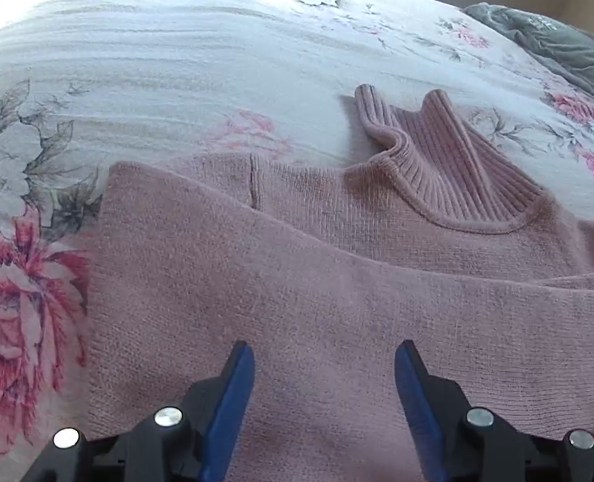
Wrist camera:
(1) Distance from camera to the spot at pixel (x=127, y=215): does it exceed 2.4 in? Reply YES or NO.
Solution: YES
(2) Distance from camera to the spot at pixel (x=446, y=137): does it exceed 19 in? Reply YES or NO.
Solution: NO
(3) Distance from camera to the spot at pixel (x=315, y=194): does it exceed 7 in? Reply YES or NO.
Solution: YES
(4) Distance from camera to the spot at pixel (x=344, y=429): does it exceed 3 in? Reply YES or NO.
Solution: YES
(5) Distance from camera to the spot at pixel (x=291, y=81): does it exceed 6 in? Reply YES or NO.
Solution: YES
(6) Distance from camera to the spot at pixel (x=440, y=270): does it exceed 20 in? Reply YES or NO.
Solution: NO
